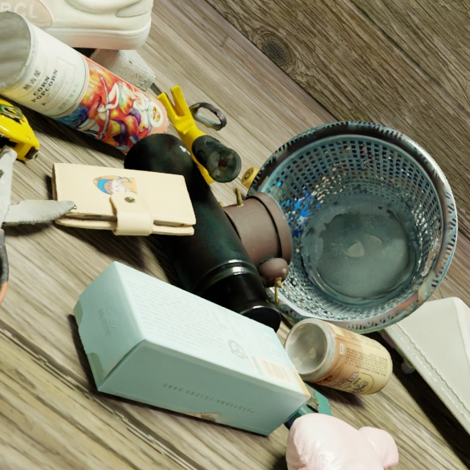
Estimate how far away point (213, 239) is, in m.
0.66
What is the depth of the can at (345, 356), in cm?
71.7
